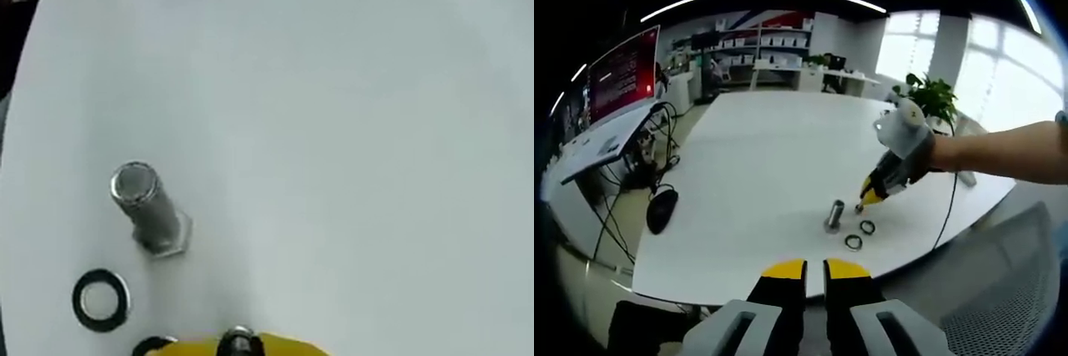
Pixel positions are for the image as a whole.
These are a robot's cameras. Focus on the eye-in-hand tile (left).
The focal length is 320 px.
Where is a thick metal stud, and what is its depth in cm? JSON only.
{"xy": [146, 206], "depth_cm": 12.2}
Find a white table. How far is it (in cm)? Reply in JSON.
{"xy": [402, 166], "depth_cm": 19.9}
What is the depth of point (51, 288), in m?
0.17
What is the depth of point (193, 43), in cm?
24.4
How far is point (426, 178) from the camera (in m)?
0.20
